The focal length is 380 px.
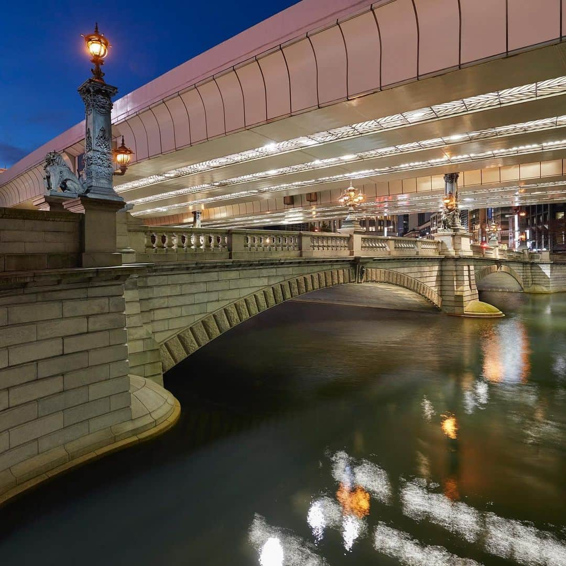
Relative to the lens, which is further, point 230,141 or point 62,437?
point 230,141

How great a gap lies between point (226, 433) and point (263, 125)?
1041 centimetres

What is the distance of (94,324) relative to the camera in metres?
8.25

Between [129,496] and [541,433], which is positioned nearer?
[129,496]

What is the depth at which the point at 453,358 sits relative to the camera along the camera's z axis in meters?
17.9

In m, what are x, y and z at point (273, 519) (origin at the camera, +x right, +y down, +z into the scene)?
(-0.17, 4.23, 6.74)

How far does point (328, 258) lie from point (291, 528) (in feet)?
42.1

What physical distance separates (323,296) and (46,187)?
3169 centimetres

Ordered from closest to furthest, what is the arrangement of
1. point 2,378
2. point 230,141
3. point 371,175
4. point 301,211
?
1. point 2,378
2. point 230,141
3. point 371,175
4. point 301,211

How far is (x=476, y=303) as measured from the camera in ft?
99.0

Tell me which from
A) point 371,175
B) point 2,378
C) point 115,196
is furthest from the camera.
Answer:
point 371,175

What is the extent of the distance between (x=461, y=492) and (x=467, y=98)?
11.4 metres

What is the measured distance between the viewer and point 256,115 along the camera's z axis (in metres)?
13.5

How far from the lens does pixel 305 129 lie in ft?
46.4

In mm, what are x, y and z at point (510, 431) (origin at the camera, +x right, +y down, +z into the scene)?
(6271, 4087, 10375)

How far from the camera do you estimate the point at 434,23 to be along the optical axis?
10.0 m

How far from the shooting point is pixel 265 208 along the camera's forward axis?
3641 cm

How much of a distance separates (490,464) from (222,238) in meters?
10.0

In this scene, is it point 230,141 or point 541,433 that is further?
point 230,141

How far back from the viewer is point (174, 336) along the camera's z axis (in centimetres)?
1210

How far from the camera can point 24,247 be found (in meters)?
7.30

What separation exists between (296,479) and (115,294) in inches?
226

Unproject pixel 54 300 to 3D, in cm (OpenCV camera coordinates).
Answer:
(-458, 34, 754)
